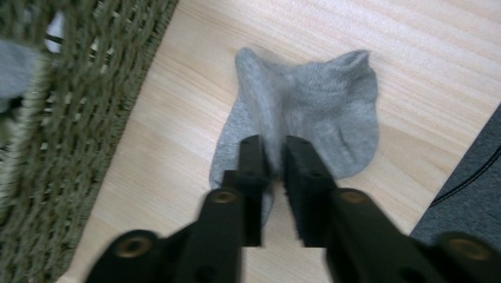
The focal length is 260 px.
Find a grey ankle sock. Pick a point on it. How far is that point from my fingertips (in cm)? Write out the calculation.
Where the fingertips would meet: pixel (270, 156), depth ≈ 11.2 cm
Grey ankle sock: pixel (307, 111), depth ≈ 13.7 cm
Forward = object depth - fingertip depth = 13.7 - 11.2 = 2.5 cm
Right of the fingertips ≈ 2.2 cm
Down from the fingertips ≈ -2.2 cm
Straight-line distance = √(forward² + right² + down²) = √(2.5² + 2.2² + (-2.2)²) = 4.0 cm
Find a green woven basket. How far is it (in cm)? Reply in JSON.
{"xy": [71, 89], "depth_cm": 11.9}
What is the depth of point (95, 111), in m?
0.14
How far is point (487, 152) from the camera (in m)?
0.69
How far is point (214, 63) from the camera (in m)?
0.16
